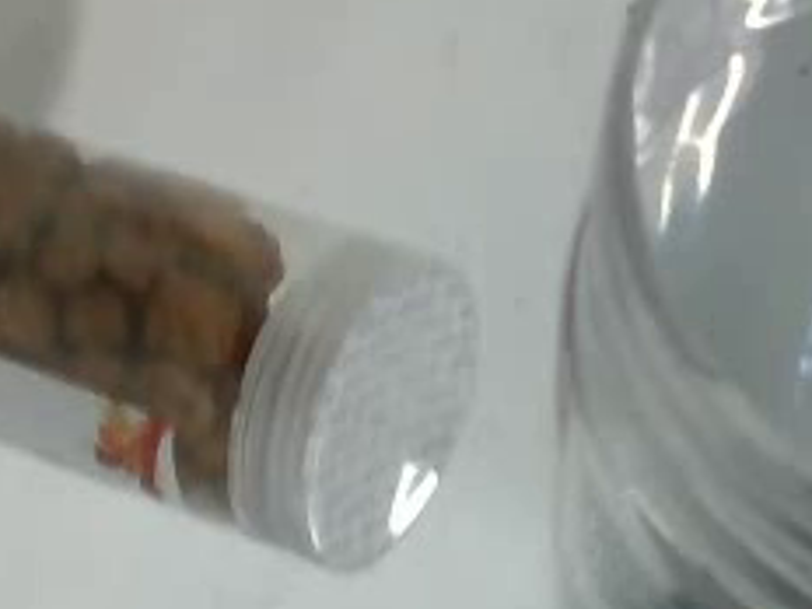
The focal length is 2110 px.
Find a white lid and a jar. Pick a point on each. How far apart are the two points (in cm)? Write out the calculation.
White lid: pixel (369, 348), depth ≈ 38.9 cm
Jar: pixel (257, 365), depth ≈ 38.7 cm
Difference in the image plane ≈ 2.1 cm
Depth difference = 38.9 - 38.7 = 0.2 cm
Straight-line distance = sqrt(difference in the image plane^2 + depth difference^2) = sqrt(2.1^2 + 0.2^2) = 2.1 cm
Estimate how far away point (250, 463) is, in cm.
39.1
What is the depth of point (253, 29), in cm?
54.2
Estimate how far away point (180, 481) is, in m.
0.402
